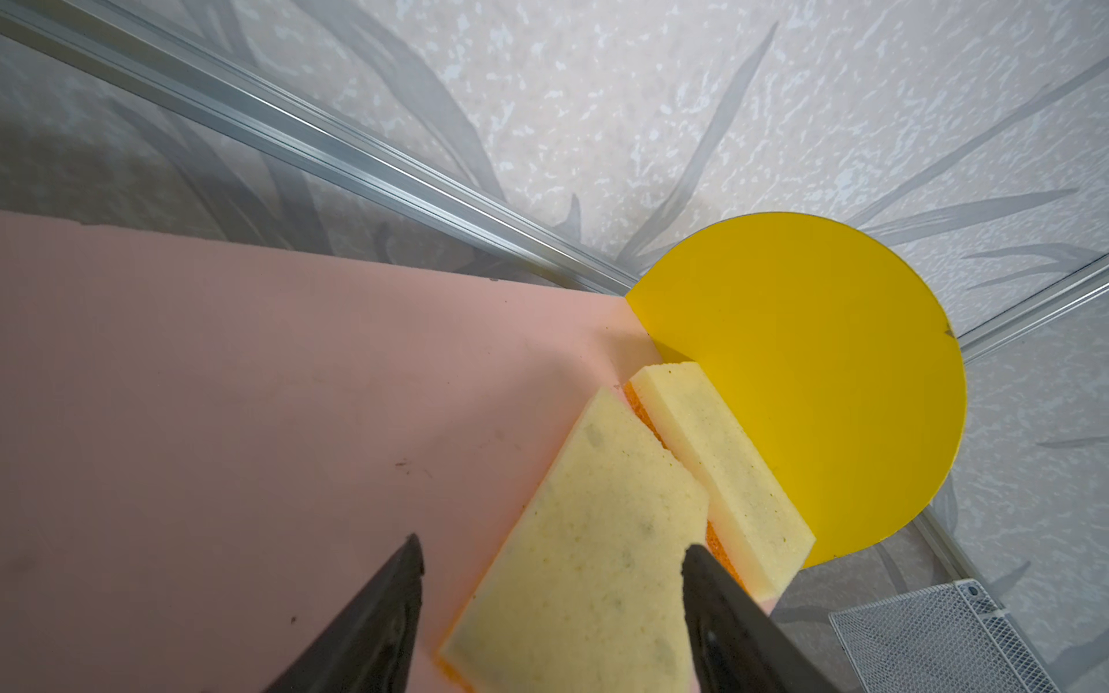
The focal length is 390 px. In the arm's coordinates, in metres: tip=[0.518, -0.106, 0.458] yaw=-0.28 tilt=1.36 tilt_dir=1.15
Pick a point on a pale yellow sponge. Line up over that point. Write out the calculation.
Pale yellow sponge: at (572, 619)
Going straight down, the gripper lands at: (510, 594)
Gap right in the image ≈ 0.020 m
Gap up in the image ≈ -0.003 m
Image right, in the arm's axes = (cos(yaw), sin(yaw)) = (cos(-0.28), sin(-0.28)) = (0.961, -0.276)
Image up, in the arm's axes = (-sin(yaw), cos(yaw)) = (0.276, 0.961)
Move = gap right · image right + gap up · image up = 0.020 · (0.961, -0.276) + (-0.003) · (0.276, 0.961) = (0.018, -0.008) m
Target = tip + move = (0.518, -0.106) + (0.018, -0.008) = (0.536, -0.114) m
Distance to move = √(0.018² + (-0.008)²) = 0.01970 m
Already lined up (within 0.02 m)? 0.01970 < 0.02, so yes
